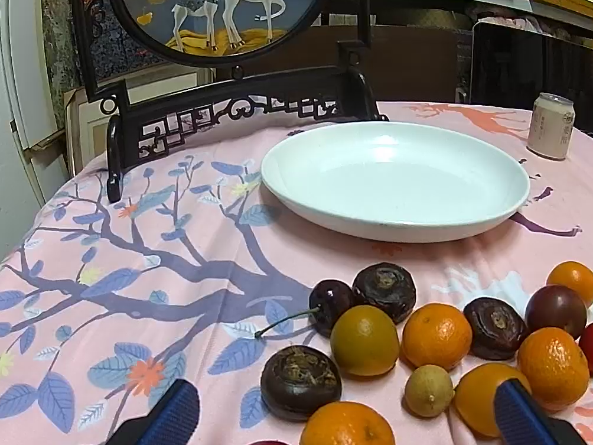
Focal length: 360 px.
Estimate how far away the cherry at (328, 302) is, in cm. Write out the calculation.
Physical size ≈ 3.0 cm
Edges: (312, 323), (345, 283)
Size in pixels = sqrt((345 - 312)^2 + (323 - 283)^2) = 52 px
Depth = focal length * physical size / size in pixels = 360 * 3.0 / 52 = 20.8 cm
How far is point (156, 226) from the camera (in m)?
0.31
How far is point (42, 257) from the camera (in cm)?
28.0
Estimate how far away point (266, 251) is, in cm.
27.1
